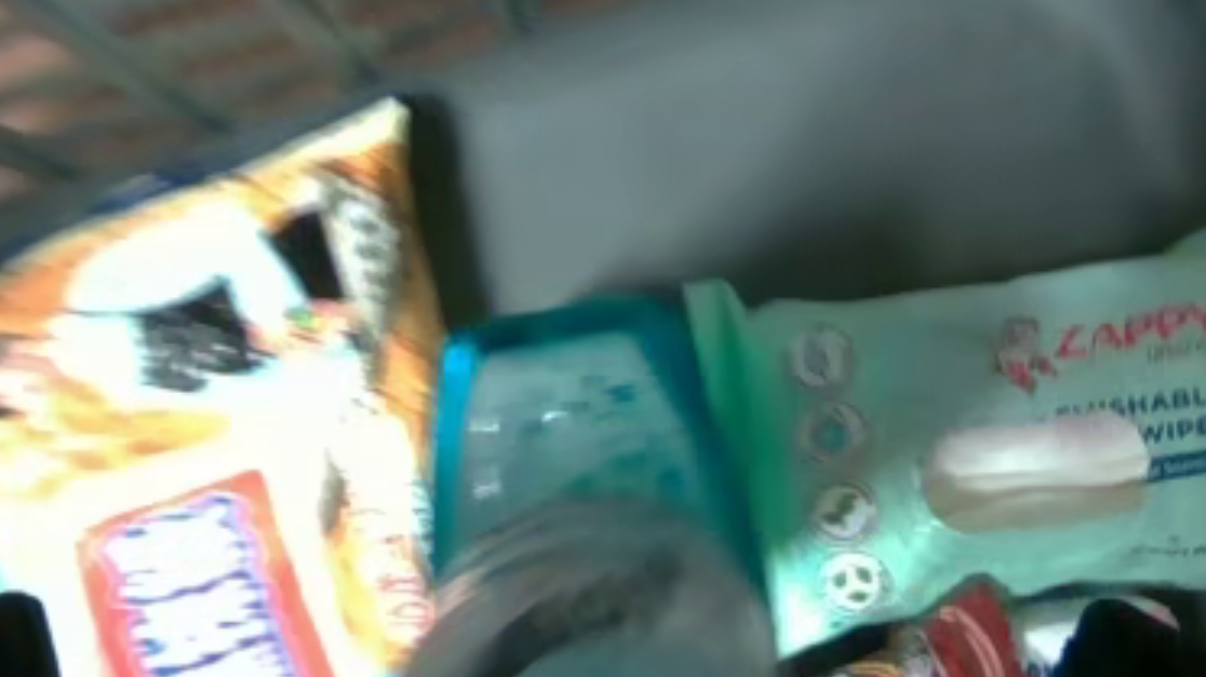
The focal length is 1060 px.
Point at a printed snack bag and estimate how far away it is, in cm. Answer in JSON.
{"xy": [147, 396], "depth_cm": 21.2}
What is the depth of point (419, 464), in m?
0.217
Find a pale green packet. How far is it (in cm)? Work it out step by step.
Position in the image: (1142, 338)
Endpoints: (990, 286), (1028, 591)
Span in pixels = √((1028 − 990)² + (591 − 286)²) = 307 px
Actual span ≈ 6.2 cm
Distance = focal length × actual span / span in pixels = 1060 × 6.2 / 307 = 21.4 cm
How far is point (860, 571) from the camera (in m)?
0.212
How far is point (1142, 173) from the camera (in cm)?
23.3
